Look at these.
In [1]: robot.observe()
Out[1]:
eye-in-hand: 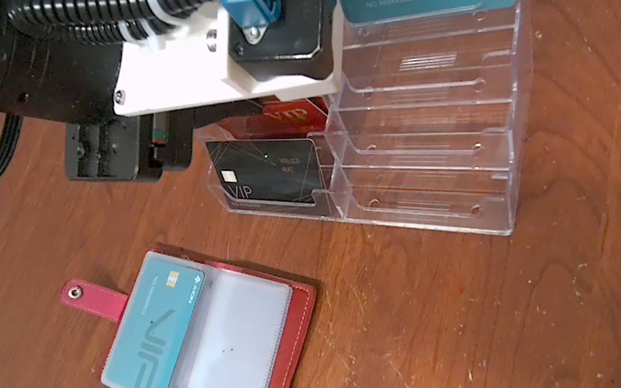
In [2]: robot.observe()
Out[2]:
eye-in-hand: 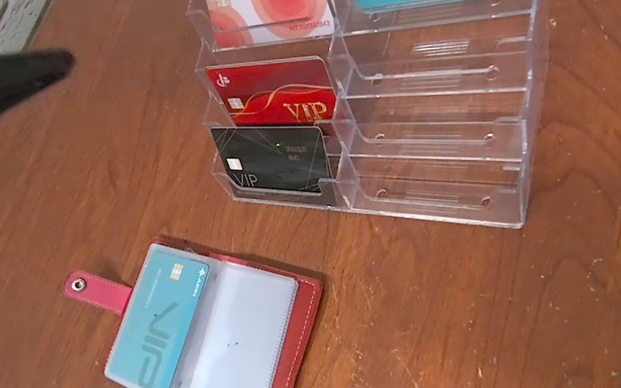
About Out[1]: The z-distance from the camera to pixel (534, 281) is 25.1 centimetres.
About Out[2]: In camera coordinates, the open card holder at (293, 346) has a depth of 27.8 centimetres.
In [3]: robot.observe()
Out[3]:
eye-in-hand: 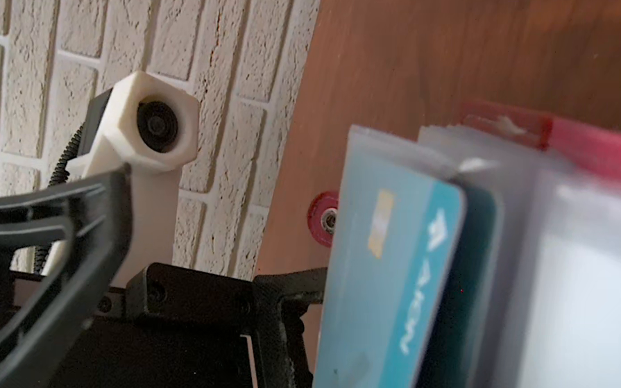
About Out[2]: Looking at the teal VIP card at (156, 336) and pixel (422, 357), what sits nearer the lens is pixel (422, 357).
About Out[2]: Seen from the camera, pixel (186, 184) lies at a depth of 38.5 centimetres.
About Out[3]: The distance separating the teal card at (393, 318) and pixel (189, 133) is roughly 14.9 centimetres.
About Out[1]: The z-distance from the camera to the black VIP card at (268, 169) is 31.4 centimetres.
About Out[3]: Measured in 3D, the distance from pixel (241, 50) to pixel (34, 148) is 24.6 centimetres.
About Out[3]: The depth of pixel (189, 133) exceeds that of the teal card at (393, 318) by 12.7 centimetres.
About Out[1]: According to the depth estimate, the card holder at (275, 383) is 27.8 centimetres from the camera.
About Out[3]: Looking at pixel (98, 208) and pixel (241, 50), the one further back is pixel (241, 50).
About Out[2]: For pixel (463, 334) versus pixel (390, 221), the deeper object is pixel (390, 221).
